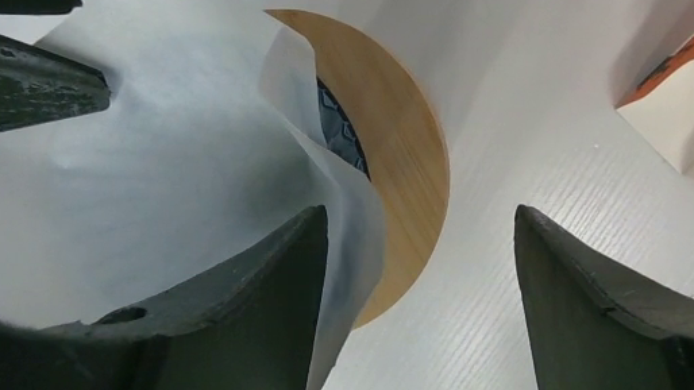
Give me the fingertip distance to the white paper filter at (115, 203). (in m) Digits only.
0.089

